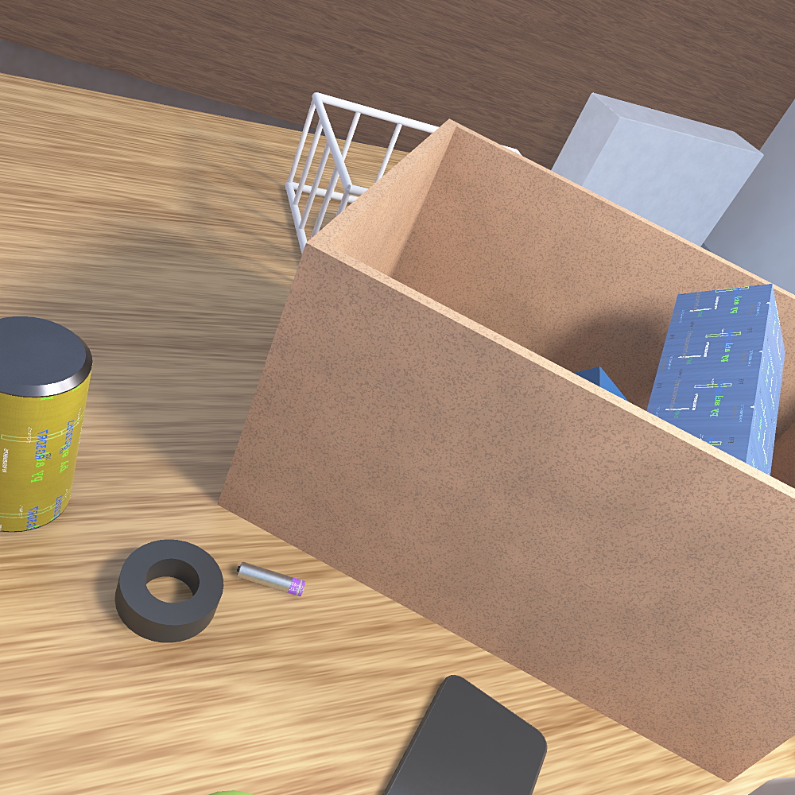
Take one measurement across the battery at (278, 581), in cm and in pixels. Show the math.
True size ~ 4.5 cm
Endpoints: (238, 568), (303, 589)
Size in pixels = sqrt((303 - 238)**2 + (589 - 568)**2) = 68 px
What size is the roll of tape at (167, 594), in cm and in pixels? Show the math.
True size ~ 6.3 cm
Endpoints: (152, 640), (185, 542)
Size in pixels = sqrt((185 - 152)**2 + (640 - 542)**2) = 103 px
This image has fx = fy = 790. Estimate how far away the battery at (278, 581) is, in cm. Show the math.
Distance = focal length * true size / size in pixels = 790 * 4.5 / 68 = 52.3 cm
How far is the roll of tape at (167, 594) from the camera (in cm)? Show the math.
Distance = focal length * true size / size in pixels = 790 * 6.3 / 103 = 48.3 cm
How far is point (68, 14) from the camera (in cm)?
302.7
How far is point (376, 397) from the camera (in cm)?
46.5
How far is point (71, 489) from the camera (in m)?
0.503
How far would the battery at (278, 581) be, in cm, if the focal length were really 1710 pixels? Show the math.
Distance = focal length * true size / size in pixels = 1710 * 4.5 / 68 = 113.2 cm
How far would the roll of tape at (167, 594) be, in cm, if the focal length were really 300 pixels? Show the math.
Distance = focal length * true size / size in pixels = 300 * 6.3 / 103 = 18.3 cm
